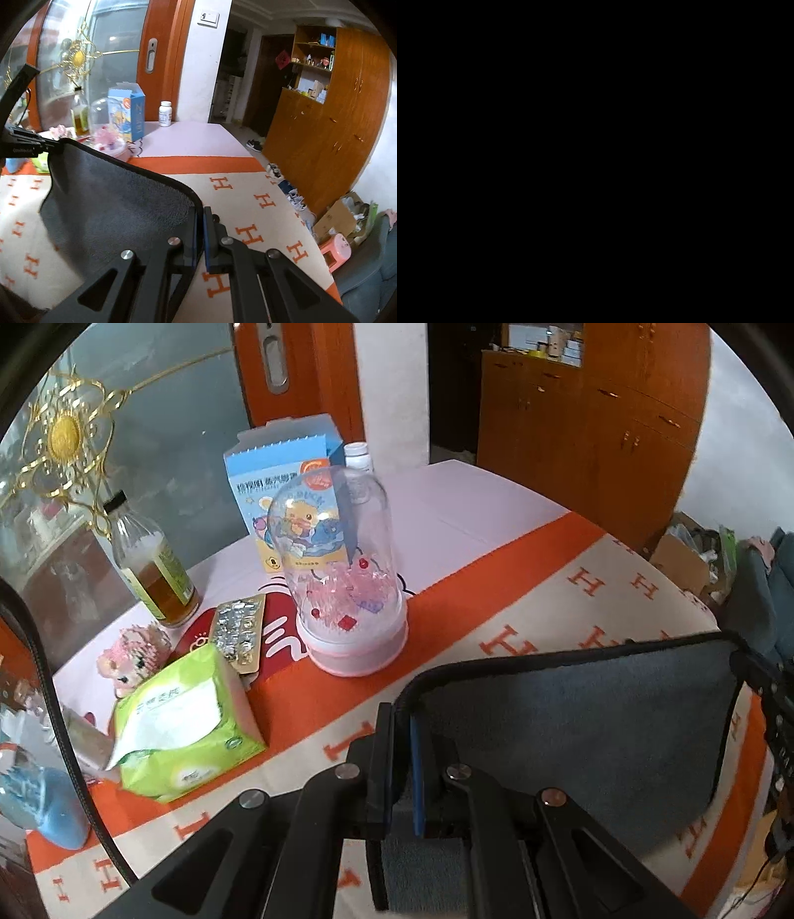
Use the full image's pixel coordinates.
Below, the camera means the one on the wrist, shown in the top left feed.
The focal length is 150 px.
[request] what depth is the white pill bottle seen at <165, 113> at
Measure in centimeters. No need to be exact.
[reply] 57 centimetres.
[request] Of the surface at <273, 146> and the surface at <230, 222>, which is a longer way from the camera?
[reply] The surface at <273, 146>.
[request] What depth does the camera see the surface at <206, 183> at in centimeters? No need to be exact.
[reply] 37 centimetres.
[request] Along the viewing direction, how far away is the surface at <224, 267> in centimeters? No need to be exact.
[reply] 6 centimetres.
